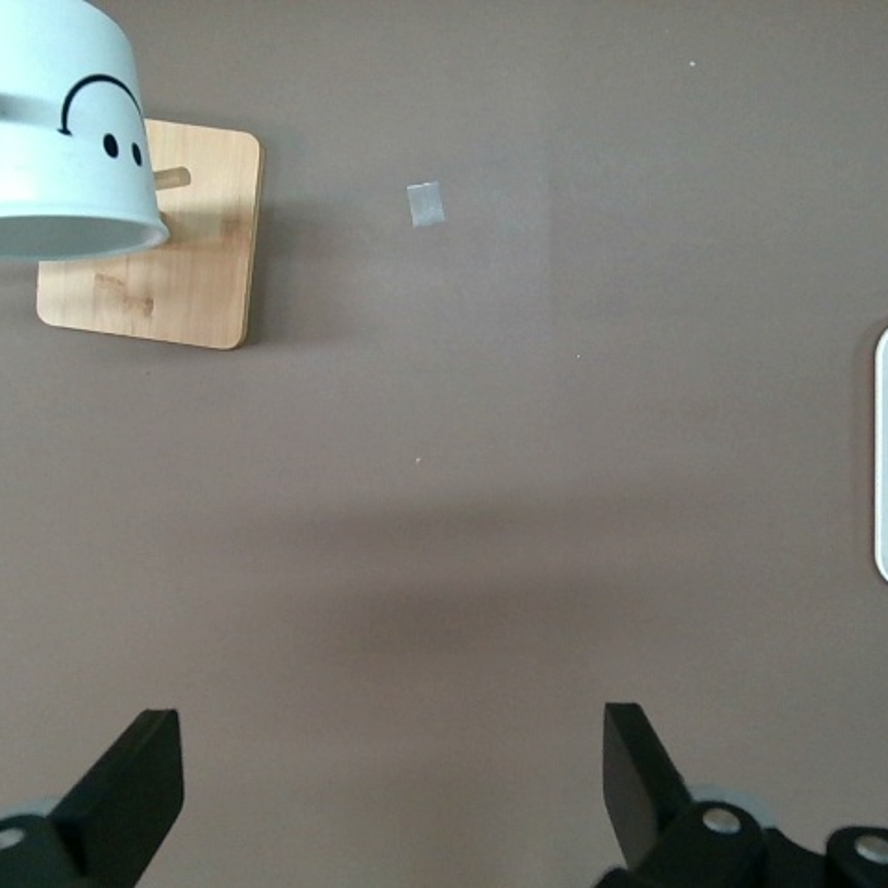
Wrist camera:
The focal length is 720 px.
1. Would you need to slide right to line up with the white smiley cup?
no
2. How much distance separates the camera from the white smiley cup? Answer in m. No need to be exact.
0.26 m
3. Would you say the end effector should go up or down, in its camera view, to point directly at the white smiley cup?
up
